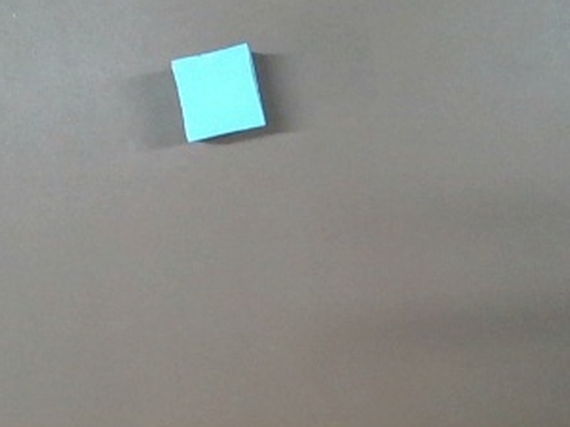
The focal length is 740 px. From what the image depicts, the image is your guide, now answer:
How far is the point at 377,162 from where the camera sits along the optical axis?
61.5 centimetres

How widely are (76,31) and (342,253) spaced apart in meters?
0.280

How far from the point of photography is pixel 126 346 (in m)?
0.627

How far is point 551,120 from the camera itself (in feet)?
2.014

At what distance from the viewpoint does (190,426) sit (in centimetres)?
63.6

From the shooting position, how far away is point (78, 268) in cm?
61.9

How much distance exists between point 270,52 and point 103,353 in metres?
0.290

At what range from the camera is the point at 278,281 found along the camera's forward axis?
0.624 metres

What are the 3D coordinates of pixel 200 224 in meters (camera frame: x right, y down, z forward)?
(-0.071, 0.010, 0.617)

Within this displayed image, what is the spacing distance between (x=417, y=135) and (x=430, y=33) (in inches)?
3.12

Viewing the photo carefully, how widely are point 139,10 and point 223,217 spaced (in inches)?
6.95

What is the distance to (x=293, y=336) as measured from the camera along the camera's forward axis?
629 mm

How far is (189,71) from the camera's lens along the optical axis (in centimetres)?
54.9

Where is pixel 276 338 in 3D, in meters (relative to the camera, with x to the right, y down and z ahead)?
(-0.008, 0.108, 0.629)

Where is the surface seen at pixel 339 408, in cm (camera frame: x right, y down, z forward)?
(4.7, 17.2, 63.7)

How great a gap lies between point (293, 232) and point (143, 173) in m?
0.134

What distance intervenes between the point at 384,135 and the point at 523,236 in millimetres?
143

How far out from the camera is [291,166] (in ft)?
2.015
